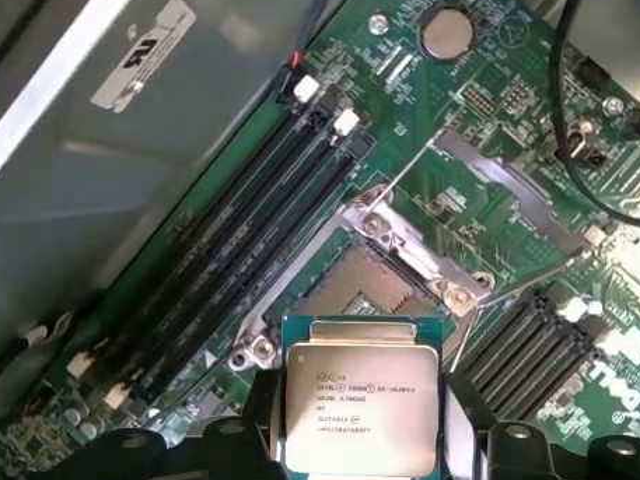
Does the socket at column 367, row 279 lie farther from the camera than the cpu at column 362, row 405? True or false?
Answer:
true
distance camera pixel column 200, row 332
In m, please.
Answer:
0.244 m
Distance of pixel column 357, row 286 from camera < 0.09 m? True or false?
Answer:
false
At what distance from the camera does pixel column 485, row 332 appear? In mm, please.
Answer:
236 mm
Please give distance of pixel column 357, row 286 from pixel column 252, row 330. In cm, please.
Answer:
5.0 cm
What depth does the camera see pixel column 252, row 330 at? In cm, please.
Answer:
24.1 cm
